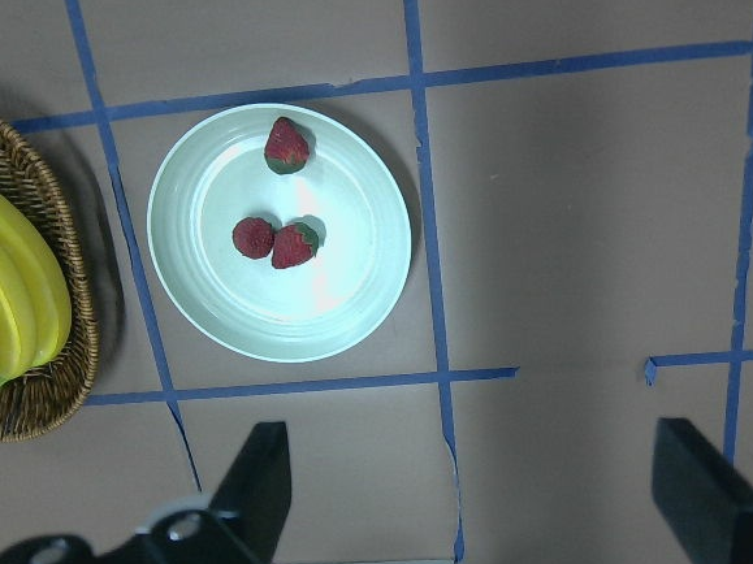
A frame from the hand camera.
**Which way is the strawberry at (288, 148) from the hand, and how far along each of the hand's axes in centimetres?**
11.3 centimeters to the left / 7.8 centimeters up / 28.1 centimeters forward

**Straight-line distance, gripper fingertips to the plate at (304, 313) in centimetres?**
around 34.4 centimeters

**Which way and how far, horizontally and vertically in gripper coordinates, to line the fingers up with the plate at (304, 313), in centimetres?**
11.5 centimeters to the left / 5.0 centimeters down

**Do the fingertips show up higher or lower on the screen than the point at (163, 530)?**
higher

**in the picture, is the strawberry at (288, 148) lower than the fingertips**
no

